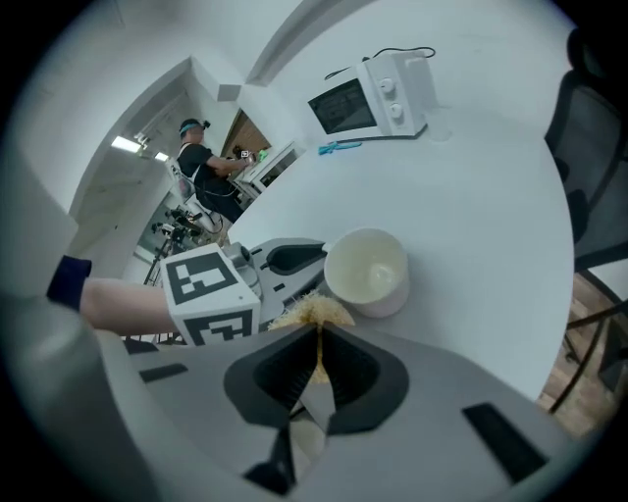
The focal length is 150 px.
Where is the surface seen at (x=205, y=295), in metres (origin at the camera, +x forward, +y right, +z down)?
(0.098, -0.092, 0.038)

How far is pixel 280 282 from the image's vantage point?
0.517 ft

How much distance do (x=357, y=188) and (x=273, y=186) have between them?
19.10 inches

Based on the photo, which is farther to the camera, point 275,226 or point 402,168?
point 275,226

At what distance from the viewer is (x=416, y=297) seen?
174 mm

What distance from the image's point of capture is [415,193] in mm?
257

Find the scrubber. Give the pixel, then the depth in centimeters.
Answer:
(312, 315), 11.6 centimeters

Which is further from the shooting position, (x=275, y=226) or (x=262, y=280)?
(x=275, y=226)

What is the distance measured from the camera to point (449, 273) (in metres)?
0.163

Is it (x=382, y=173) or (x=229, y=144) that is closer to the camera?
(x=382, y=173)

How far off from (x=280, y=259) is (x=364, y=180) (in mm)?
303

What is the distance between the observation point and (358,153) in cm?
45.0

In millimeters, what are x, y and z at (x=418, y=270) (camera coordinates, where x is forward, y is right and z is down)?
(190, 144, 31)

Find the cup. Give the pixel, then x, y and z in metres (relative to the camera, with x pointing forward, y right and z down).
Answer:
[365, 272], at (0.182, 0.059, 0.030)

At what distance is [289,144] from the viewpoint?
1177mm

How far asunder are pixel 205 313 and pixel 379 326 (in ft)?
0.652

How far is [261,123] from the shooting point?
1.252 meters

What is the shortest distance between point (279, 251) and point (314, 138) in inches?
61.30

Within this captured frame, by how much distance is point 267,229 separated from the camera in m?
0.469
